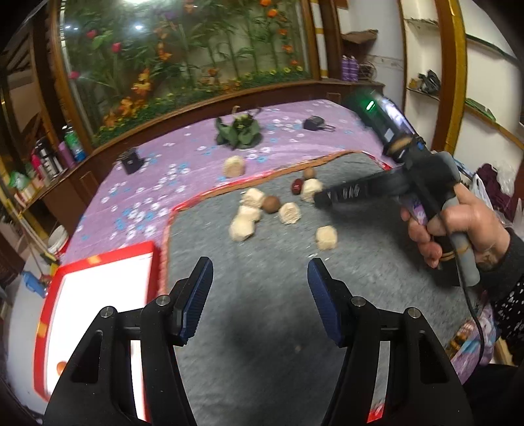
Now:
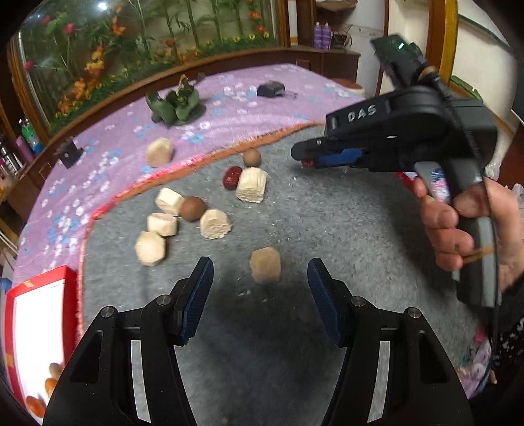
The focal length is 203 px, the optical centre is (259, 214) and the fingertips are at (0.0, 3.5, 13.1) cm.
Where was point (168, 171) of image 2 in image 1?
[245, 180]
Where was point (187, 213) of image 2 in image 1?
[268, 206]
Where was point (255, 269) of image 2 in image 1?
[319, 239]
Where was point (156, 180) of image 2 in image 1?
[236, 185]
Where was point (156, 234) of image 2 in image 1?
[247, 218]
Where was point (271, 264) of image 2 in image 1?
[330, 236]
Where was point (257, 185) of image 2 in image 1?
[317, 189]
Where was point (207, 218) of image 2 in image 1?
[287, 207]
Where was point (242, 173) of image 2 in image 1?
[304, 183]
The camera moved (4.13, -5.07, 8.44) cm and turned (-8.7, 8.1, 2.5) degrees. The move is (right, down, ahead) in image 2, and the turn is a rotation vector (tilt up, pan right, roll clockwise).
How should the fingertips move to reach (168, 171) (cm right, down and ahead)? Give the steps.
Same point in image 1: (245, 180)
Lens distortion: too large to triangulate
Estimated depth ≈ 23.7 cm
Right of the camera ≈ -11.6 cm
Down from the camera ≈ -5.5 cm
Offset = (right, down, depth) - fingertips = (-11.6, -5.5, 23.7) - (0.0, 3.5, 13.1) = (-11.6, -9.0, 10.6) cm
Would closing now pinch that exact spot? no
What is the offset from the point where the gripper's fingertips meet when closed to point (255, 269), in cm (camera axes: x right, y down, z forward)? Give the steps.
Same point in image 1: (319, 239)
Lens distortion: small
Corrected for the turn = (319, 239) rotated by (8.7, -8.1, -2.5) degrees = (289, 206)
Parallax in y = 206 - 269 = -63 px
Pixels from centre = 206 - 214 = -8 px
Depth = (focal length · move down - pixels from centre · move ahead) / parallax = (203 · (-5.07) - (-8) · 8.44) / (-63) = (-1029.21 - (-67.52)) / (-63) = -961.69 / (-63) = 15.3 cm
Right of the camera ≈ -0.3 cm
Down from the camera ≈ 4.3 cm
Offset = (right, down, depth) - fingertips = (-0.3, 4.3, 15.3) - (0.0, 3.5, 13.1) = (-0.3, 0.8, 2.2) cm
Would closing now pinch that exact spot? no
